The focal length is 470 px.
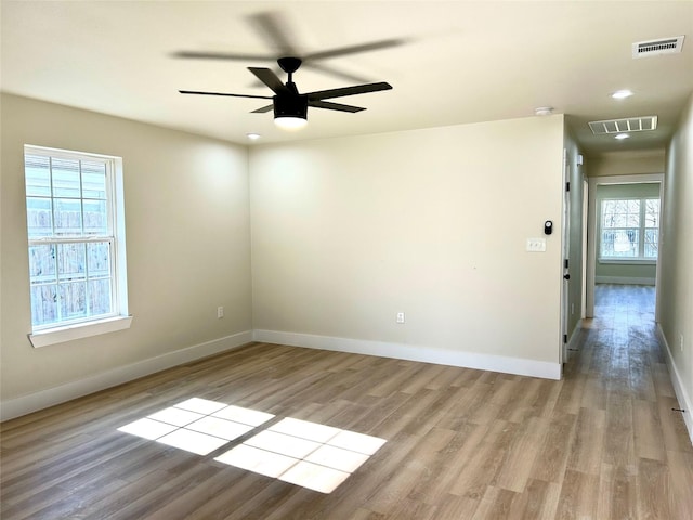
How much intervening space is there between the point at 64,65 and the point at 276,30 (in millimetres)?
1471

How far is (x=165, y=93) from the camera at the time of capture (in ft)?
11.6

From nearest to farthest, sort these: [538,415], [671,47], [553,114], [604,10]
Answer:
[604,10] < [671,47] < [538,415] < [553,114]

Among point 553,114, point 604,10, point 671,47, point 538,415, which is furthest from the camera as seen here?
point 553,114

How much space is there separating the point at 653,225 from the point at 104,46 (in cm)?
1204

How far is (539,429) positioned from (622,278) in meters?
9.77

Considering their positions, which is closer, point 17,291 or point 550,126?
point 17,291

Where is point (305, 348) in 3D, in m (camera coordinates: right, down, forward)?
(-0.49, 1.07, 5.64)

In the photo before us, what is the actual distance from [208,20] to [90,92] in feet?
5.64

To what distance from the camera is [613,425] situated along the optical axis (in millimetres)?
3365

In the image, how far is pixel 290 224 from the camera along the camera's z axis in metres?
5.71

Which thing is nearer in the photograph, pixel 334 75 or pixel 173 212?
pixel 334 75

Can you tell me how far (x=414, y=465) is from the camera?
281 centimetres

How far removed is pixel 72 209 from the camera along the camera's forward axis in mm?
4016

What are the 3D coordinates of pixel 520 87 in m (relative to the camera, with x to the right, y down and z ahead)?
(1.27, -1.26, 3.42)

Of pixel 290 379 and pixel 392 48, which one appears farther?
pixel 290 379

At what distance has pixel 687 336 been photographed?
3568 mm

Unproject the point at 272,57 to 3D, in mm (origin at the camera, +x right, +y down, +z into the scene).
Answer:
(-446, -1214, 2811)

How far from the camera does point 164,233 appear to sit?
15.6 ft

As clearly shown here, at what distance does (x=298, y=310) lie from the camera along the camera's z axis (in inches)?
226

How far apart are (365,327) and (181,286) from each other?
2067 mm

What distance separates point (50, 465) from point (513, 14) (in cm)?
361

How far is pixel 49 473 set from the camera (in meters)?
2.74
